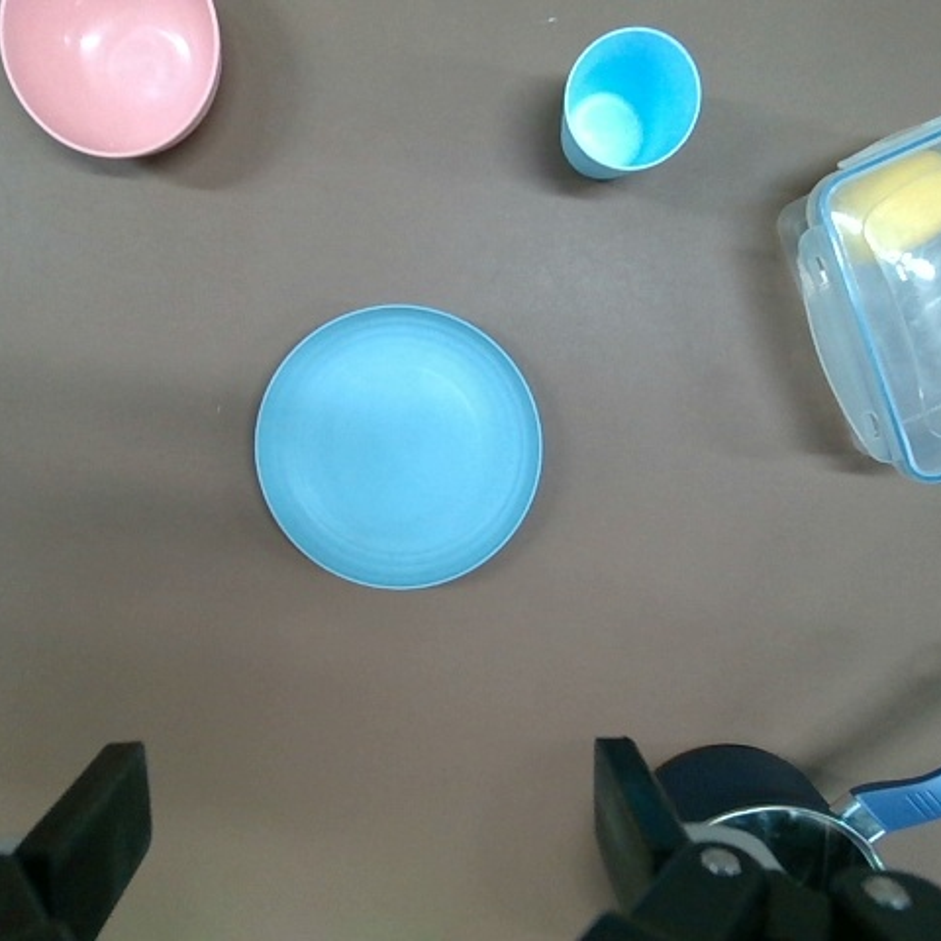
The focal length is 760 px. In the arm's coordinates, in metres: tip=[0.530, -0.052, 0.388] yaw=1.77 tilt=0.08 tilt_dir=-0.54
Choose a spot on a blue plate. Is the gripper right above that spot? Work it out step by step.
Blue plate: pixel (398, 445)
Where the gripper would land: (431, 464)
Error right in the image ≈ -0.024 m
Error up in the image ≈ 0.013 m
Image right, in the arm's axes = (cos(yaw), sin(yaw)) = (cos(1.77), sin(1.77)) = (-0.198, 0.980)
Image up, in the arm's axes = (-sin(yaw), cos(yaw)) = (-0.980, -0.198)
Move = error right × image right + error up × image up = -0.024 × (-0.198, 0.980) + 0.013 × (-0.980, -0.198) = (-0.008, -0.026) m
Target = tip + move = (0.530, -0.052) + (-0.008, -0.026) = (0.522, -0.078) m
Distance to move = √((-0.008)² + (-0.026)²) = 0.027 m
Lined up (within 0.02 m)? 0.027 ≥ 0.02, so no
